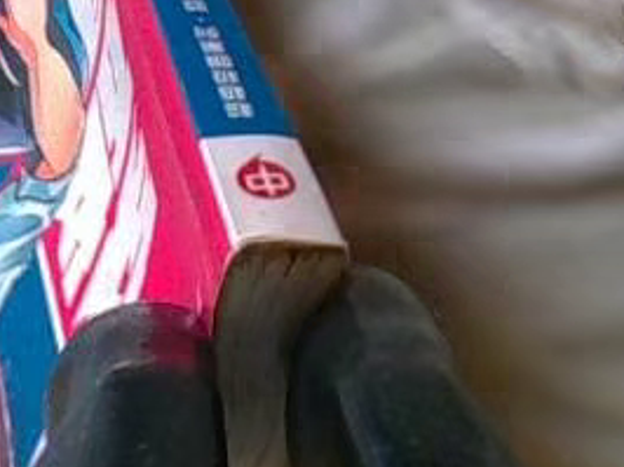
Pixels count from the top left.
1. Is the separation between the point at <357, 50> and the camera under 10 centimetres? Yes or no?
No
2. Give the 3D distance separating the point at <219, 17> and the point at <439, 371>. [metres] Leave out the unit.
0.068
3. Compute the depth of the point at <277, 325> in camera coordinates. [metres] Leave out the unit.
0.092
